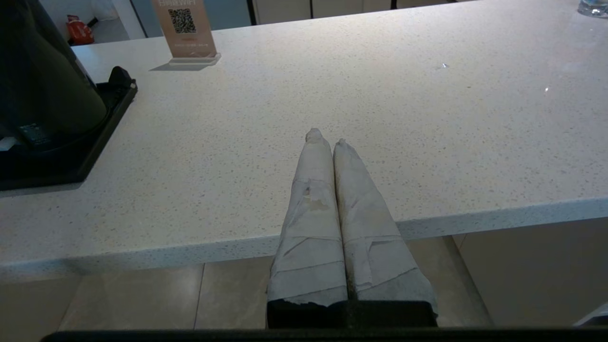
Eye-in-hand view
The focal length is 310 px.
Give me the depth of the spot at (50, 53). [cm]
The depth is 36.5 cm.
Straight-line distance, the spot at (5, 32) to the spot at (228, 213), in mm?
It comes to 312 mm.
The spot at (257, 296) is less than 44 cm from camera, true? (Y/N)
N
